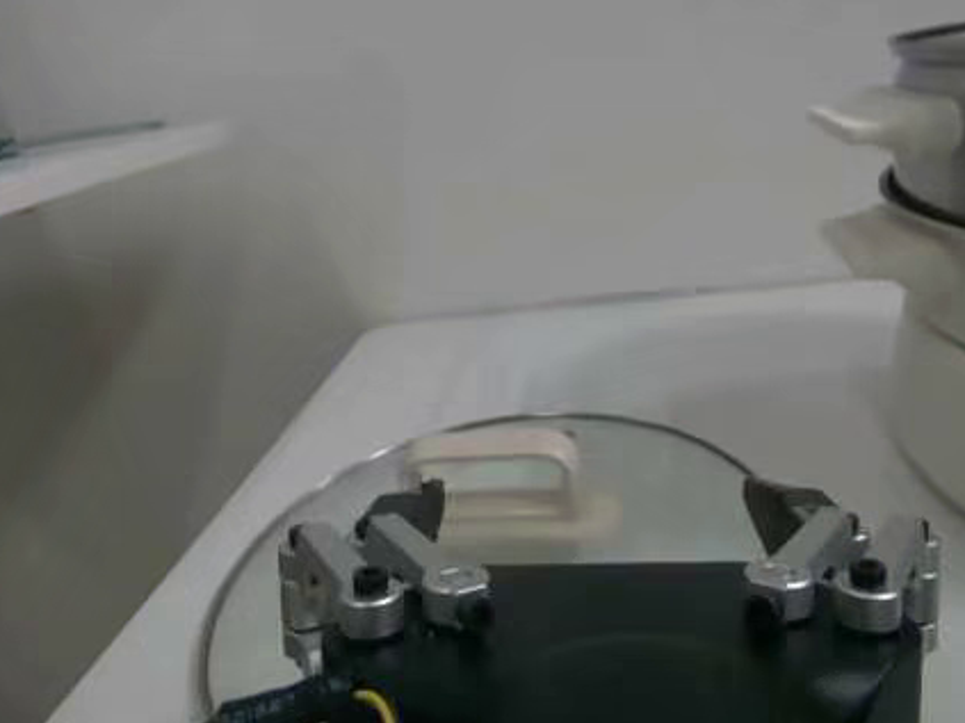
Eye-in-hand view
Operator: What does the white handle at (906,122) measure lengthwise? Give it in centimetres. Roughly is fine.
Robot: 7cm
